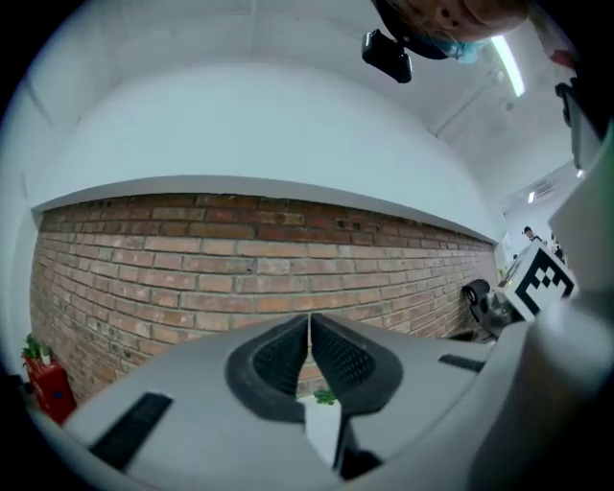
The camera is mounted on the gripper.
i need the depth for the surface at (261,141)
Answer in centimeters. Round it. 41
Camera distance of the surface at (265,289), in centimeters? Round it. 42
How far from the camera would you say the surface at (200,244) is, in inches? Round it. 16
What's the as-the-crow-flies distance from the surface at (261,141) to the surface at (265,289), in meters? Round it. 0.48
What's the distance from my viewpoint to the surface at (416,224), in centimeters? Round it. 71
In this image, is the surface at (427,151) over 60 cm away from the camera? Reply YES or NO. YES.
